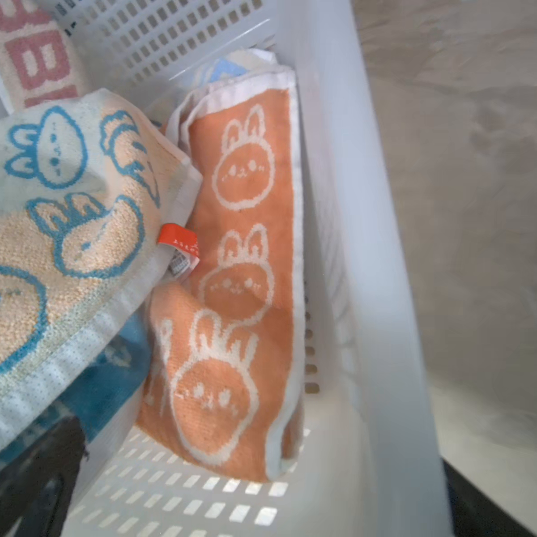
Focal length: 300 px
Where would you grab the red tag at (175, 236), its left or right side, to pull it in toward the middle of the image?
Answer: Right
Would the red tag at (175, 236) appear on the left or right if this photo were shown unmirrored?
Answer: Left
